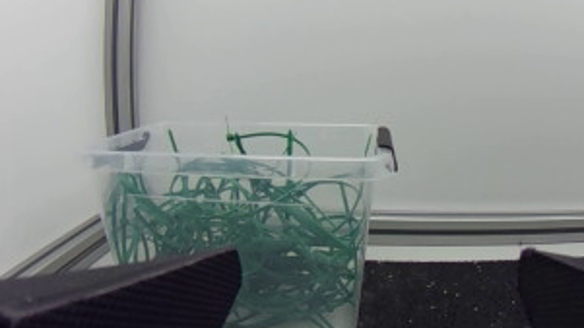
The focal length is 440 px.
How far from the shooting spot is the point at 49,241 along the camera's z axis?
1.654ft

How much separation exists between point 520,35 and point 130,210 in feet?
1.774

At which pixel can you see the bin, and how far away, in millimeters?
(247, 222), 346 millimeters

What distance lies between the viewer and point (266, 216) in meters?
0.342

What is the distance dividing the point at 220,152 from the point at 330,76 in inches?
8.01

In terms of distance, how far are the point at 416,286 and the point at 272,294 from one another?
170 millimetres

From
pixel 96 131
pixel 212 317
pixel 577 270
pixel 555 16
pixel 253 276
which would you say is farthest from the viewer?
pixel 96 131

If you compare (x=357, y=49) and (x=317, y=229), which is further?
(x=357, y=49)

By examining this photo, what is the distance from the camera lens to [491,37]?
551 mm

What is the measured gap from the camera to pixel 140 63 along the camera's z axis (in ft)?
2.150

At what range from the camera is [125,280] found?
7.3 centimetres

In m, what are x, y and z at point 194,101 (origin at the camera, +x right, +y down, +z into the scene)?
(-0.149, -0.092, 0.653)

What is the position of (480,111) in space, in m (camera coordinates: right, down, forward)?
(0.264, -0.074, 0.578)

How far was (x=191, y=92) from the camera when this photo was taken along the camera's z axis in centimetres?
65.1

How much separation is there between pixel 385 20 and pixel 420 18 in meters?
0.049

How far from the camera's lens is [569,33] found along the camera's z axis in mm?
525

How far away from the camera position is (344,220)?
334 mm

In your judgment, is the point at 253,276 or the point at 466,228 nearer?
the point at 253,276
